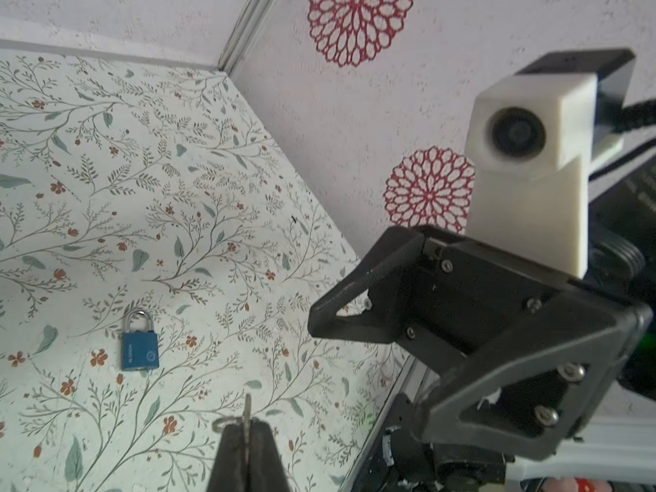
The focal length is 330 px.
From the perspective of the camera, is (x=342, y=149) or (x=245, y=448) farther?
(x=342, y=149)

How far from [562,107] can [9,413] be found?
38.7cm

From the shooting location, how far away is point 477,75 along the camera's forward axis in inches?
24.66

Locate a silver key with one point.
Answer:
(247, 414)

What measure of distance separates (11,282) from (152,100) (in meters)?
0.393

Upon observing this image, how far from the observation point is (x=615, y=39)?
55.6 cm

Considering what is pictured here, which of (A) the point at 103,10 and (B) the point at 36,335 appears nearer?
(B) the point at 36,335

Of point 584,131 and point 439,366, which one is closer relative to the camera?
point 584,131

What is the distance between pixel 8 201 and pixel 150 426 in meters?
0.272

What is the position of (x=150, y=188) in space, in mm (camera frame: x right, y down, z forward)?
(-256, -79, 434)

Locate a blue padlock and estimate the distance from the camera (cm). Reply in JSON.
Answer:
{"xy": [140, 350], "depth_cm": 30.5}

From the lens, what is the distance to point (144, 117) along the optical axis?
0.498 m

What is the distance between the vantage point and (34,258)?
0.281 metres

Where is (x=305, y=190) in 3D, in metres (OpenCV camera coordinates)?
(-0.055, -0.113, 0.735)

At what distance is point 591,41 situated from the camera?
565 millimetres

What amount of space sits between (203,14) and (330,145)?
0.369 meters

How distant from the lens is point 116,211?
376 mm

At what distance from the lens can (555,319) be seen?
0.493 feet

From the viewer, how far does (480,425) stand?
145 mm
